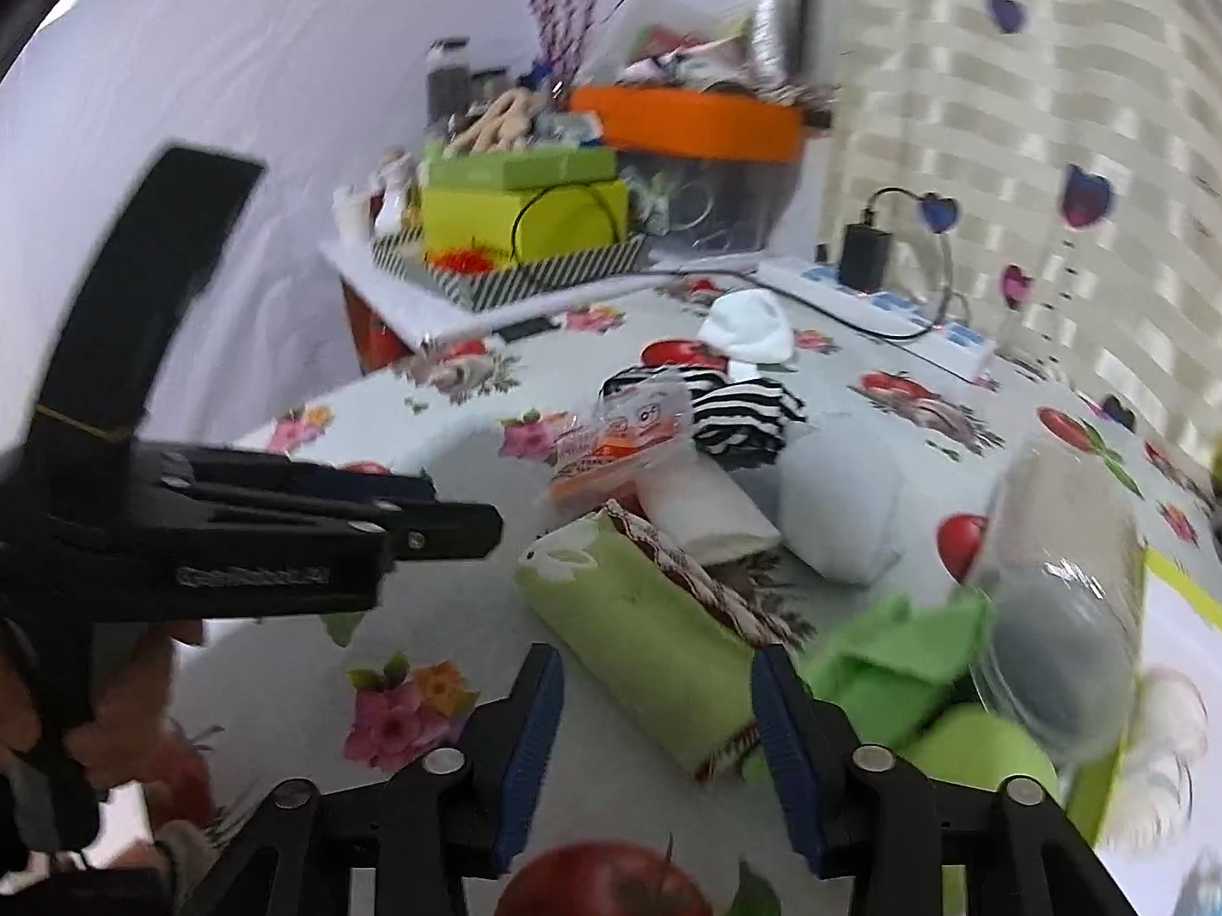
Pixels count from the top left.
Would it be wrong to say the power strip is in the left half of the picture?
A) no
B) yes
B
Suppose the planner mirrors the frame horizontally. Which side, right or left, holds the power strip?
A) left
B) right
A
